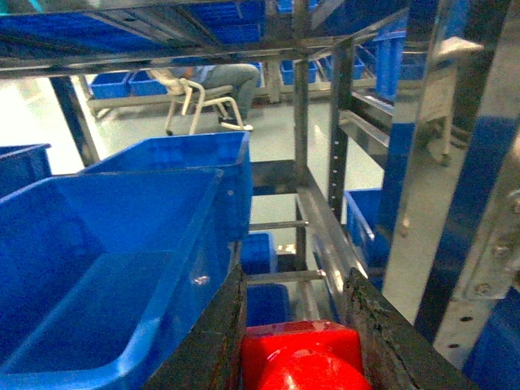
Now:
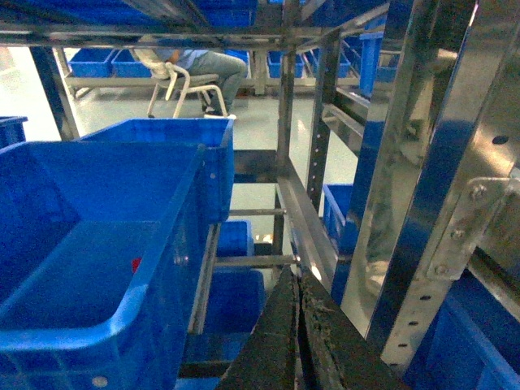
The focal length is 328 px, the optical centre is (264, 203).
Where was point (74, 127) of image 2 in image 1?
[94, 151]
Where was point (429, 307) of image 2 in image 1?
[471, 329]
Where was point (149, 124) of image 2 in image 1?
[167, 142]
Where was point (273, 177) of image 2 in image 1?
[292, 187]
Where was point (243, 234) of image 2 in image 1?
[265, 246]
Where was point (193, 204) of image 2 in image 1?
[211, 226]
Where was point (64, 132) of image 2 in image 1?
[85, 155]
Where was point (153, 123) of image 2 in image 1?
[171, 140]
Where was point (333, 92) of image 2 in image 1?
[349, 98]
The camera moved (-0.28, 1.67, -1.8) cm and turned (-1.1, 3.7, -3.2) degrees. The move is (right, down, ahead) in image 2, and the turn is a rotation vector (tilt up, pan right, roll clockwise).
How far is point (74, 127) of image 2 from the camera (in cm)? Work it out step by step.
In image 1: (94, 151)
Lens distortion: small
With the camera's turn undone = (94, 151) rotated by (1.1, -3.7, 3.2) degrees = (69, 132)
Disparity in x = 69 - 74 = -5 px, too small to triangulate
Depth: about 99.8 cm
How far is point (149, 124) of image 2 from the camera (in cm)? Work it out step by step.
In image 1: (167, 142)
Lens distortion: small
With the camera's turn undone = (167, 142) rotated by (1.1, -3.7, 3.2) degrees = (147, 128)
Disparity in y = 128 - 124 = 4 px, too small to triangulate
Depth: about 100.6 cm
